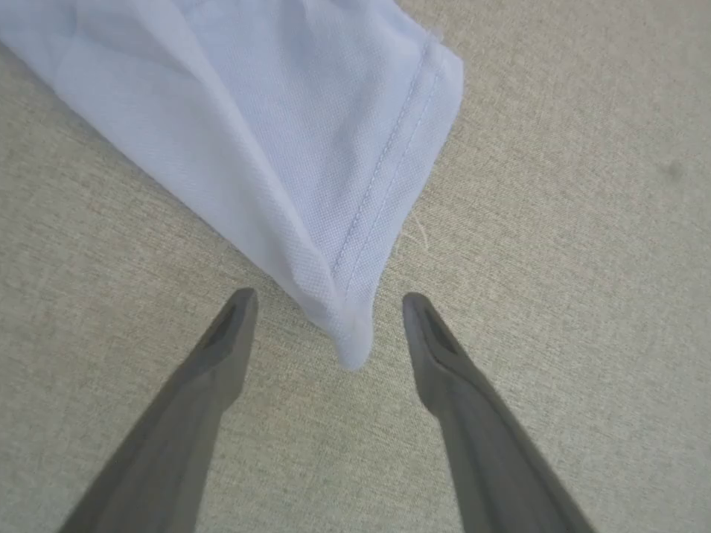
How far from the camera would you say pixel [346, 472] is?
Answer: 0.142 m.
How far from the camera would you say pixel [284, 409] is?
Answer: 0.134 m.
How far from the camera would you say pixel [172, 263] is?
Answer: 0.121 m.
How far from the camera would you say pixel [390, 88] is?
Answer: 0.139 m.
How far from the camera would you say pixel [657, 226] is?
Answer: 0.198 m.
How far from the camera would you say pixel [665, 247] is?
Answer: 0.199 m.
Depth to pixel [572, 128], please.
Answer: 0.183 m.
